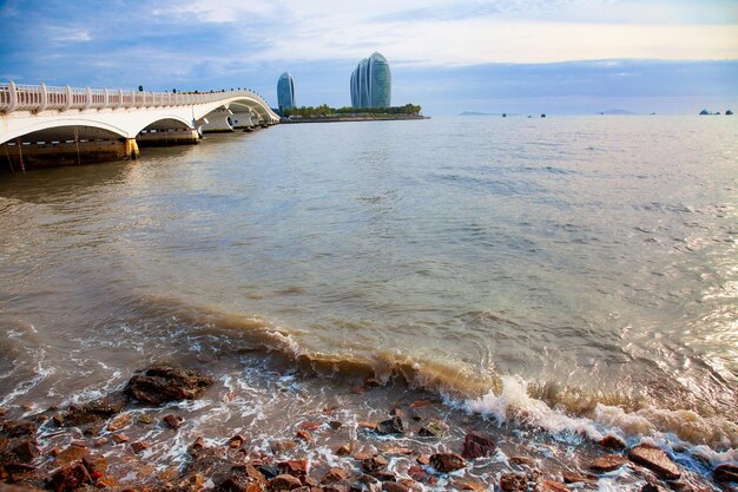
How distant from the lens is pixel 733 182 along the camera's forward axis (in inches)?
1098

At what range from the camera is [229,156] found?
4778cm

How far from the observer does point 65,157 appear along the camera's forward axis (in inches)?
1539

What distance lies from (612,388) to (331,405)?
12.8 feet

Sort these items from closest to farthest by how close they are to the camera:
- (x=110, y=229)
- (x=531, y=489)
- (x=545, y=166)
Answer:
1. (x=531, y=489)
2. (x=110, y=229)
3. (x=545, y=166)

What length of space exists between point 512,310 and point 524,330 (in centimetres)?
93

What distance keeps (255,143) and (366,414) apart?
217 feet

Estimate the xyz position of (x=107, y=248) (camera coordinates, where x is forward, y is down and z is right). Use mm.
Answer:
(14977, 68, -7560)

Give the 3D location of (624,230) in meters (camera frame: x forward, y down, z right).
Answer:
(16.58, -0.49, 8.18)

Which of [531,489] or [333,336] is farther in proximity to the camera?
[333,336]

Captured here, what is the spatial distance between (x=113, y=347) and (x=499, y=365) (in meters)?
6.20

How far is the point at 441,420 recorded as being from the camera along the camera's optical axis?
643 cm

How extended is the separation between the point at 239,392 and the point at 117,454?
1.77 m

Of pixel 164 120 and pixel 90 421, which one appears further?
pixel 164 120

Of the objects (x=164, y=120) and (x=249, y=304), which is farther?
(x=164, y=120)

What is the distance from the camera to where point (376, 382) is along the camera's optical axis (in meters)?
7.39

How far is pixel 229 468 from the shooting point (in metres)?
5.39

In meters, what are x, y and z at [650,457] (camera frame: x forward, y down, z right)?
(5.62, 2.29, 3.05)

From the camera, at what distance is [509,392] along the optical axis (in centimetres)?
691

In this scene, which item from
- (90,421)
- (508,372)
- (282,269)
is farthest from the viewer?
(282,269)

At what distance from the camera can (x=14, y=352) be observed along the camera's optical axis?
27.1ft

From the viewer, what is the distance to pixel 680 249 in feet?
47.1

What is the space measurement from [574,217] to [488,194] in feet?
19.6
